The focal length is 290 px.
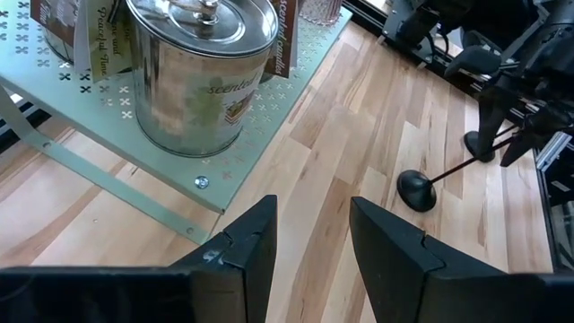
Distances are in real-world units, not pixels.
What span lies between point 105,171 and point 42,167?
0.055 metres

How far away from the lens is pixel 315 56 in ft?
1.007

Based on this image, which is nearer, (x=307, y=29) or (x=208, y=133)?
(x=208, y=133)

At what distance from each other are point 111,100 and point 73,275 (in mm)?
201

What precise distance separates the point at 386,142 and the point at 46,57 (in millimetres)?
440

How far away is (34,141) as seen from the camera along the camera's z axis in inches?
11.72

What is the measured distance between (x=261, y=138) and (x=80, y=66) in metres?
0.123

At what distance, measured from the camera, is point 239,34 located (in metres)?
0.147

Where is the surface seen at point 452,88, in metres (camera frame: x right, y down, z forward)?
(0.368, -0.171, 0.650)

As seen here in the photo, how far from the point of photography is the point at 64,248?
263mm

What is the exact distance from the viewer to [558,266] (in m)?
0.484

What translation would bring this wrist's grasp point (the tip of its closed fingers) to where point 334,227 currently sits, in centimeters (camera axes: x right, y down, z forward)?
(4.9, 6.2, 26.3)

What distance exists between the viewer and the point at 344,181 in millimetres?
415

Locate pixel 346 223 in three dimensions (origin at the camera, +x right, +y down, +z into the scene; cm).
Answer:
(7.6, 7.8, 38.2)

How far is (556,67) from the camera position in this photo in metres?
0.290

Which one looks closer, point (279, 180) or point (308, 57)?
point (308, 57)

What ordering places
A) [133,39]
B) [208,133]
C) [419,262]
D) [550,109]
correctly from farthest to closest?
[550,109]
[208,133]
[133,39]
[419,262]

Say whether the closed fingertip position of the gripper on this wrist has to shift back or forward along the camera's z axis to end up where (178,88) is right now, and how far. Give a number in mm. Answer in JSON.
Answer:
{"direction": "forward", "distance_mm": 38}

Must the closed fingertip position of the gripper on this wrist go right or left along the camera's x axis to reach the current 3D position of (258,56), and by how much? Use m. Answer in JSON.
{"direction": "left", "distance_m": 0.025}

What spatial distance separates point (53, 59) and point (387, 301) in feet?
0.822

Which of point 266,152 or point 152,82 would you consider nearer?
point 152,82

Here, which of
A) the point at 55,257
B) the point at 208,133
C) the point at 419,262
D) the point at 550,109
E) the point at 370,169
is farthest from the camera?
the point at 370,169

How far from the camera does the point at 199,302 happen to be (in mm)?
37

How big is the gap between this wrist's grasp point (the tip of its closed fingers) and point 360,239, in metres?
0.021

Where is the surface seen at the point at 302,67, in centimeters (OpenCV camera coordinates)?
(1.4, -9.7, 29.1)

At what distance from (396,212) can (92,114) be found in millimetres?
382

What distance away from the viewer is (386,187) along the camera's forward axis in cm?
43.7
